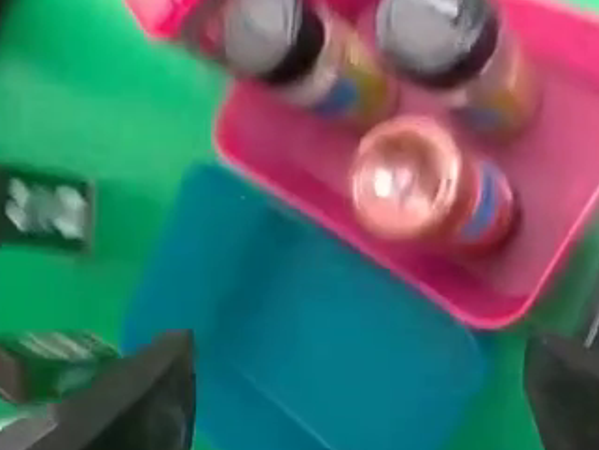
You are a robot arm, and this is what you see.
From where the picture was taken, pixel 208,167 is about thirty-three centimetres away.
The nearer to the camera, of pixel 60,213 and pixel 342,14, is pixel 342,14.
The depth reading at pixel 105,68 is forty-eight centimetres.
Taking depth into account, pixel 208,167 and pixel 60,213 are seventeen centimetres apart.
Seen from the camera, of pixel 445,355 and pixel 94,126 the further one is pixel 94,126.
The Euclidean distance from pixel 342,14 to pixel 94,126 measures twenty-three centimetres.
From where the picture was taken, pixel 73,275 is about forty-eight centimetres away.
